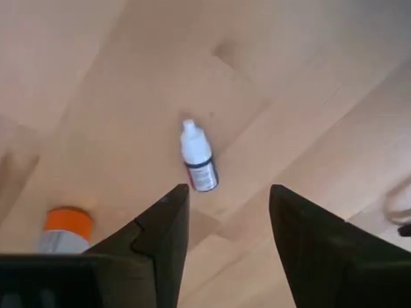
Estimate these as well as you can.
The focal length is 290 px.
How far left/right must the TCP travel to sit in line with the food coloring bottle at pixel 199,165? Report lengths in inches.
Left by 0.5 in.
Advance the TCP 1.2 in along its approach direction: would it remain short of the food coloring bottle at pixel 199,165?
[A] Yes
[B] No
A
